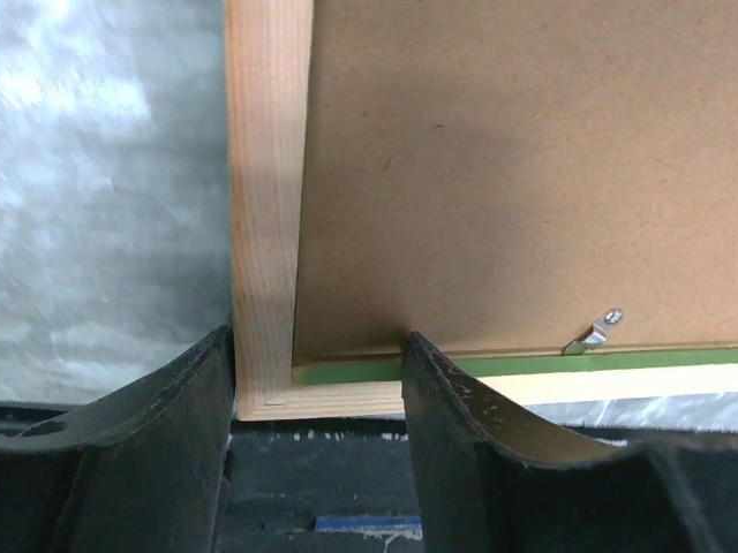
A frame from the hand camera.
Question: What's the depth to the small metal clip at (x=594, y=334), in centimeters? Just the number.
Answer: 18.0

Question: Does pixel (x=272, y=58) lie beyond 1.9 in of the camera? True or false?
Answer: True.

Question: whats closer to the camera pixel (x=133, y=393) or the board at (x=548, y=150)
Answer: pixel (x=133, y=393)

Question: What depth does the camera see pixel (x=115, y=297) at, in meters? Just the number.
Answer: 0.136

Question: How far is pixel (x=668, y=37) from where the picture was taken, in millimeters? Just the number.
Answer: 124

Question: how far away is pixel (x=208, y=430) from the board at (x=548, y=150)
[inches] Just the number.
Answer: 4.4

